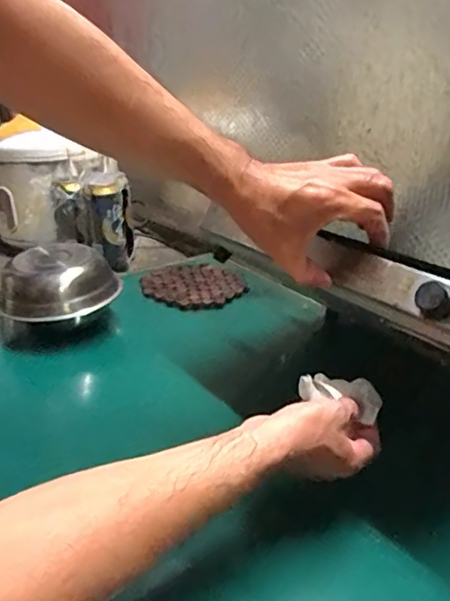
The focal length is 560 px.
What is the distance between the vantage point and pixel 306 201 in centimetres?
47.7

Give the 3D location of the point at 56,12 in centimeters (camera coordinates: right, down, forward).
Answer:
(-12.1, -20.6, 41.2)

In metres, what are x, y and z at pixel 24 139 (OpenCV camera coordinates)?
(-0.399, -0.318, 1.129)

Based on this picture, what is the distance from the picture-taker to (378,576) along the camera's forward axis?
445 millimetres

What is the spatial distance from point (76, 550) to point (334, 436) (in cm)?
23.4

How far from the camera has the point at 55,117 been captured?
0.445 m

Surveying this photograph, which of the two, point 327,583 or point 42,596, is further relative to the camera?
point 327,583

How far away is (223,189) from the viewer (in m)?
0.484

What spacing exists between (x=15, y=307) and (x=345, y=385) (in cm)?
48.6

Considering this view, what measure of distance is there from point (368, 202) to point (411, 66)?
34.5 centimetres

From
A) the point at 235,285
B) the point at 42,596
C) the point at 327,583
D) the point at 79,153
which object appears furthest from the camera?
the point at 79,153

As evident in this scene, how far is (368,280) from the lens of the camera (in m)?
0.489

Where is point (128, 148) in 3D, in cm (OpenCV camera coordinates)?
(-7.9, -12.4, 46.4)

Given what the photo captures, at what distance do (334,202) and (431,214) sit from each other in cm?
33.5

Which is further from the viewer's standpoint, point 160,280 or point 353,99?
point 160,280

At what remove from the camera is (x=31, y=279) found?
0.792 meters

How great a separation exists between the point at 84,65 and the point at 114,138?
2.25 inches

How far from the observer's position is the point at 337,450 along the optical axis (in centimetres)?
45.0

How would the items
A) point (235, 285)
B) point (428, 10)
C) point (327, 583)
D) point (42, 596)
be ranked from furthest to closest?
point (235, 285)
point (428, 10)
point (327, 583)
point (42, 596)

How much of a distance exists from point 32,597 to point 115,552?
0.051 m

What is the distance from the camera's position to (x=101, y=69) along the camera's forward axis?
0.431 m

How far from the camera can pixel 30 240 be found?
1.150 m
